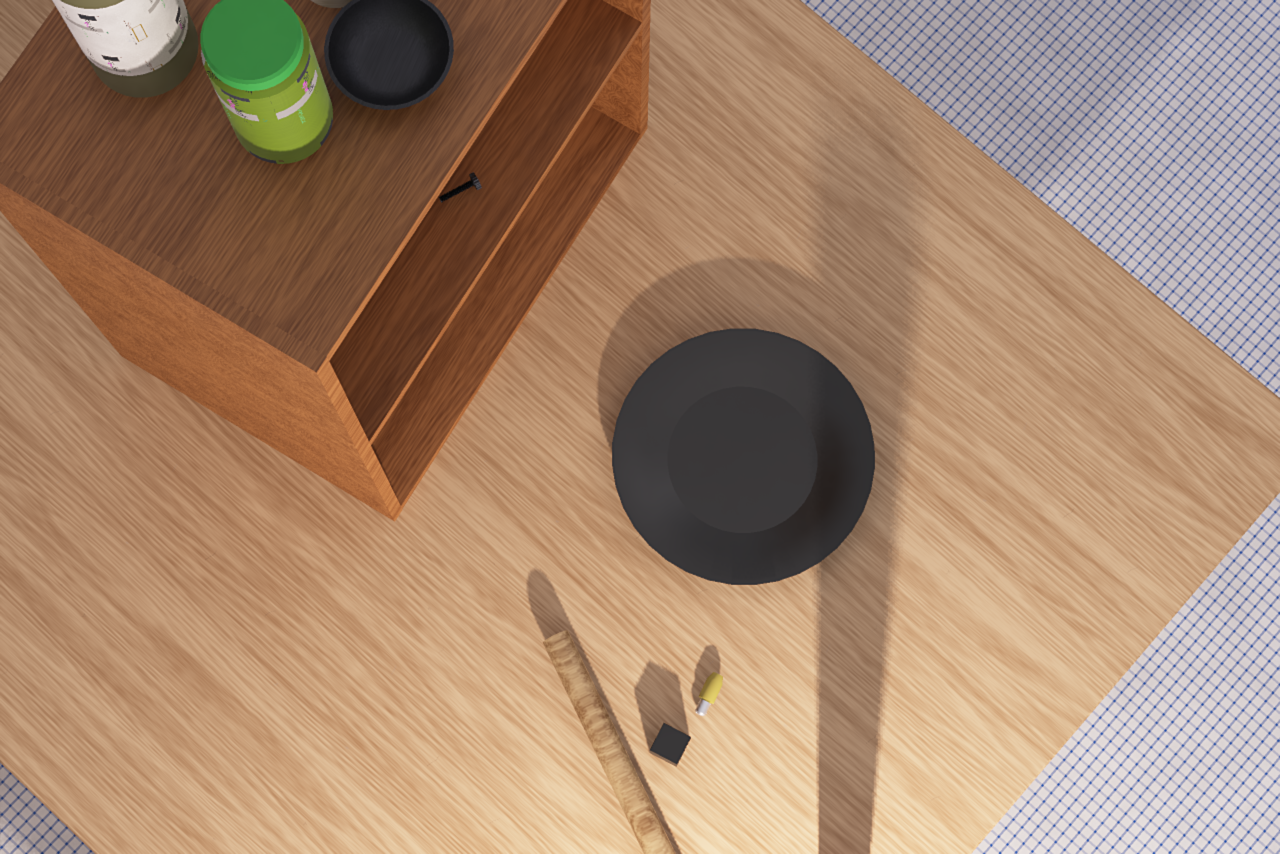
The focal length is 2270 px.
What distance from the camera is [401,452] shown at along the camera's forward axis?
204.4cm

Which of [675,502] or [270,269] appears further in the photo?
[675,502]

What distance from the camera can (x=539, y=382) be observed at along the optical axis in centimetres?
207.3

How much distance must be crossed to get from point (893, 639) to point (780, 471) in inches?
7.15

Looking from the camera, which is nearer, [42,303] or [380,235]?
[380,235]

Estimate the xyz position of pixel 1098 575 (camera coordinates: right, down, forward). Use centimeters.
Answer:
(41.2, 13.3, 203.5)

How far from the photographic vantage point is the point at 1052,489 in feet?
6.736

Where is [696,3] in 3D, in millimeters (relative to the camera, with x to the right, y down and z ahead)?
(54, -404, 2160)

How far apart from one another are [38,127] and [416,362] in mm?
366

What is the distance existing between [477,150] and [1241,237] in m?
1.283

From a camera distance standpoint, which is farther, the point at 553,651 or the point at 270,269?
the point at 553,651

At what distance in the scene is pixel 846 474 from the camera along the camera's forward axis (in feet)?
6.697

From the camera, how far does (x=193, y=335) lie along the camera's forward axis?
169.5 centimetres

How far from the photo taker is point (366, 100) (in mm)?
1553

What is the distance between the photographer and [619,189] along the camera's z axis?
2.117m

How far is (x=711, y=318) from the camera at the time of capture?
6.851 feet

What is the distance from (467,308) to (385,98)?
20.71 inches
